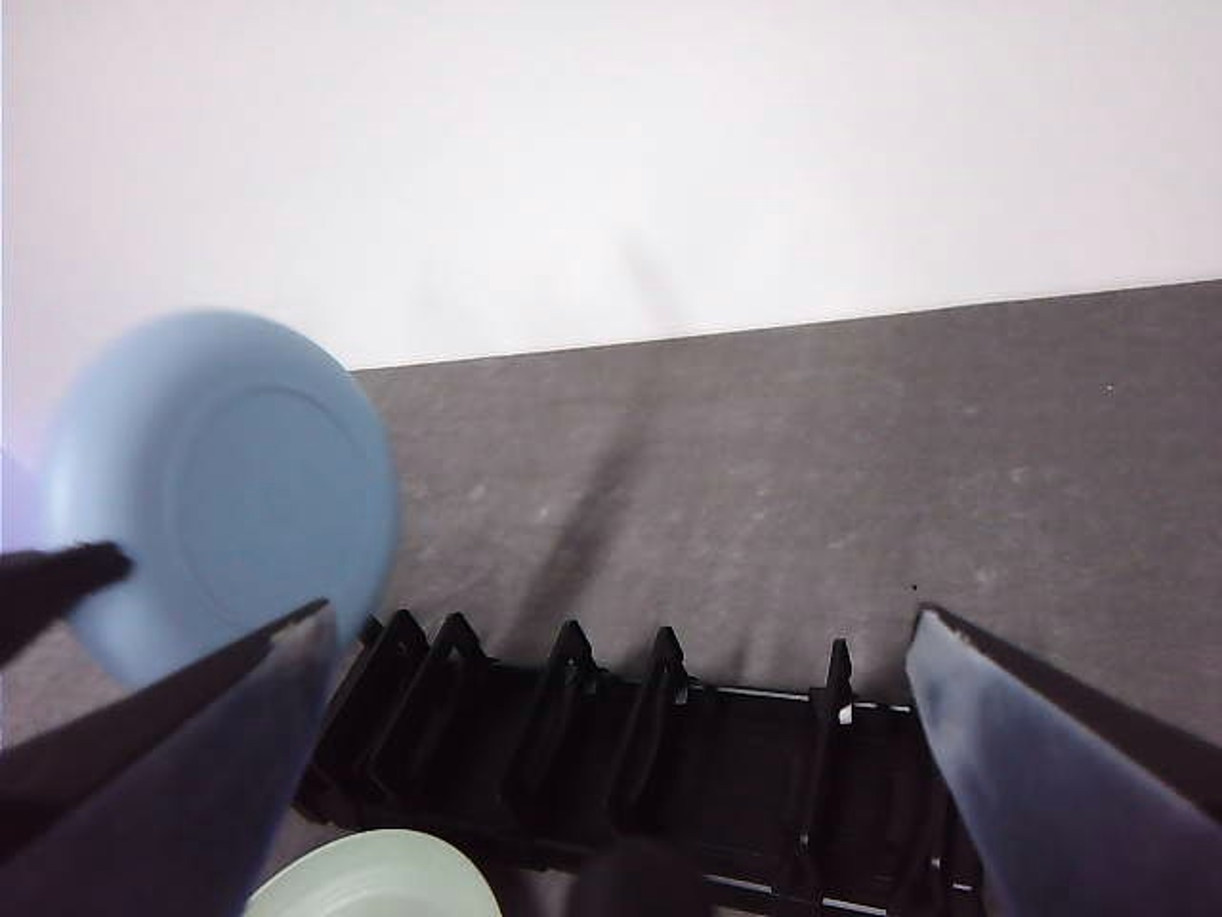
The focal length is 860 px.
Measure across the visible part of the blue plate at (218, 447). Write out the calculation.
Real size: about 15.4 cm
Edges: (44, 524), (388, 452)
Size in the image = sqrt((388 - 44)^2 + (524 - 452)^2) = 351 px
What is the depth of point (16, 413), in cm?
131.5
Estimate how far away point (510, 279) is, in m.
0.852
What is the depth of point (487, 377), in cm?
90.0
